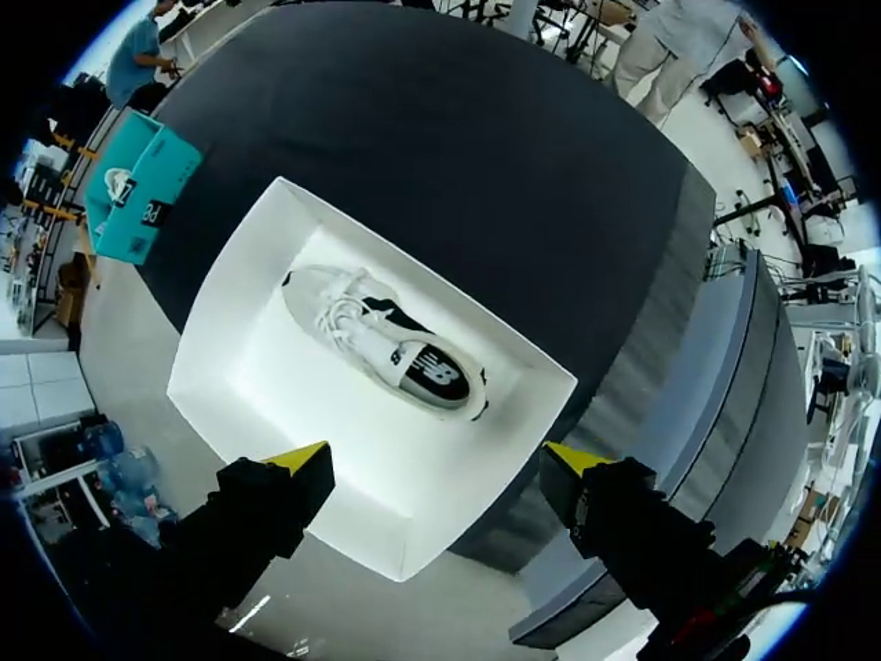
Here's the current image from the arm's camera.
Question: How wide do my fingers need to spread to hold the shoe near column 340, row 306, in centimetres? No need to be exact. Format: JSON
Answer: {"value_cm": 8}

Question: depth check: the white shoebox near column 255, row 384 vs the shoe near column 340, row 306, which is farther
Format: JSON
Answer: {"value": "white shoebox"}

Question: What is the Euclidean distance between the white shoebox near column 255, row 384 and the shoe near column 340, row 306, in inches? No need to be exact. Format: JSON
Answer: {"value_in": 9}

